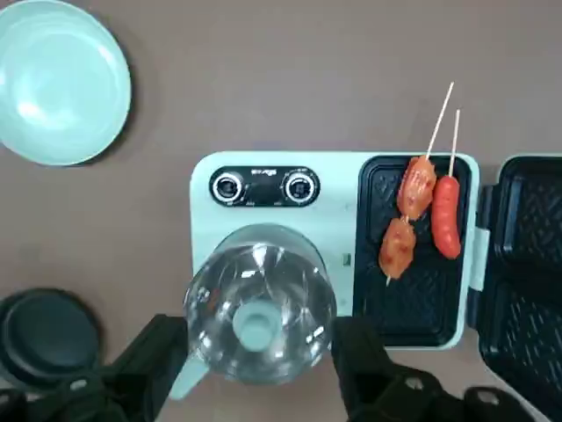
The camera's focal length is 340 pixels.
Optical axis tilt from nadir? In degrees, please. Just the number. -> 9
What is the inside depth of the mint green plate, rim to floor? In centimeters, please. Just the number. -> 1.4
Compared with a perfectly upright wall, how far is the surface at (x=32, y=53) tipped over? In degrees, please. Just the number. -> 85
